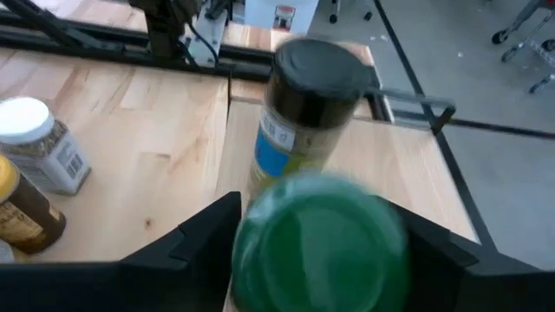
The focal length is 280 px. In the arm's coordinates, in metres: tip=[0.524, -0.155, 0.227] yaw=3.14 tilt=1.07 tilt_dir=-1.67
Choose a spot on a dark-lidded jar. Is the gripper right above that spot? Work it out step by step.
Dark-lidded jar: at (305, 108)
Where the gripper would land: below the picture
Offset right in the picture ~ -0.002 m
Offset up in the picture ~ 0.037 m
Picture right, in the arm's axes = (cos(yaw), sin(yaw)) = (cos(3.14), sin(3.14)) = (-1.000, 0.002)
Picture up, in the arm's axes = (-sin(yaw), cos(yaw)) = (-0.002, -1.000)
Move = offset right * picture right + offset up * picture up = -0.002 * (-1.000, 0.002) + 0.037 * (-0.002, -1.000) = (0.002, -0.037) m
New position = tip + move = (0.524, -0.155) + (0.002, -0.037) = (0.526, -0.192) m
Distance to move = sqrt(0.002**2 + (-0.037)**2) = 0.037 m
Lined up (within 0.02 m)? 0.037 >= 0.02, so no
